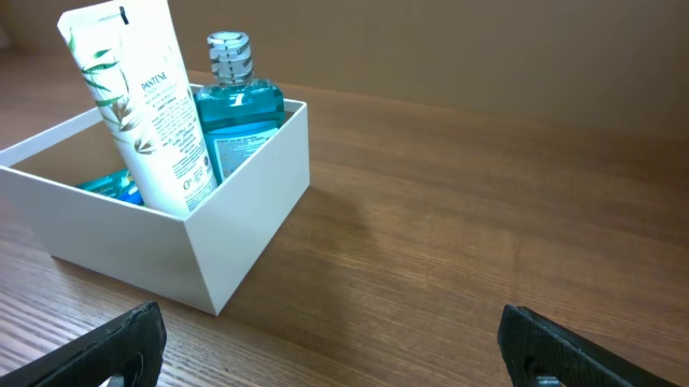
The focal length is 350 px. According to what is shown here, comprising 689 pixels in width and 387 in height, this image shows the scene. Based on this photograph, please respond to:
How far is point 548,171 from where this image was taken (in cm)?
44.7

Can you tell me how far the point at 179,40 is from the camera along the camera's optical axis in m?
0.68

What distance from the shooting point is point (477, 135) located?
1.700 feet

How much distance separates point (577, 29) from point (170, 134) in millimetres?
536

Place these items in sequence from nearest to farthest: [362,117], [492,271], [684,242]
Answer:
[492,271], [684,242], [362,117]

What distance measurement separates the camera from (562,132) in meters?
0.53

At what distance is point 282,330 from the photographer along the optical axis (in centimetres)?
26.6

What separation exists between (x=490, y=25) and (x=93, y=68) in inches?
20.11

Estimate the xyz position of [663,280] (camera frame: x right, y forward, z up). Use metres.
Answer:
(0.291, 0.313, -0.079)

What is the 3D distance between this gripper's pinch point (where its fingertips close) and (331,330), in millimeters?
187

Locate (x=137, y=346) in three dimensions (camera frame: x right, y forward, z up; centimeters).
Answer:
(-4.7, 8.0, -3.6)

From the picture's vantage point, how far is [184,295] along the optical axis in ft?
0.88

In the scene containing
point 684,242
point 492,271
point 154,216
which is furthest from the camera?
point 684,242

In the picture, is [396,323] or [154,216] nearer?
[154,216]

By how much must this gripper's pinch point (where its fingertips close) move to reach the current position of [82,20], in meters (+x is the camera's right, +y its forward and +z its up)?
(-0.117, 0.062, 0.113)

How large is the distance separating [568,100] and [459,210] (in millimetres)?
307

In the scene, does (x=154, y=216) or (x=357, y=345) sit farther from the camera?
(x=357, y=345)

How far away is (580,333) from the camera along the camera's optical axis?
0.27 meters

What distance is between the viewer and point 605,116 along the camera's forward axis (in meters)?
0.53

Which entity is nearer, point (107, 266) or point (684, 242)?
point (107, 266)

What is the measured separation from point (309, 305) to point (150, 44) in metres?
0.21

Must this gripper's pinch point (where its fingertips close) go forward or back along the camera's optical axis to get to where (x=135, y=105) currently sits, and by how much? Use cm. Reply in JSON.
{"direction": "forward", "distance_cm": 9.1}

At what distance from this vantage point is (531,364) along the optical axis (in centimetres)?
8.3

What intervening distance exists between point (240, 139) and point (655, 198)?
473 millimetres

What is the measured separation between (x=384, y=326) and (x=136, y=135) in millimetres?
216

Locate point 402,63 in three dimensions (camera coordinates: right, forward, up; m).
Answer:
(0.100, 0.575, 0.212)

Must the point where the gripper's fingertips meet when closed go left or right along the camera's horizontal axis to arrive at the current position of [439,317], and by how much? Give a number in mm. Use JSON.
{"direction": "right", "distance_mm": 79}
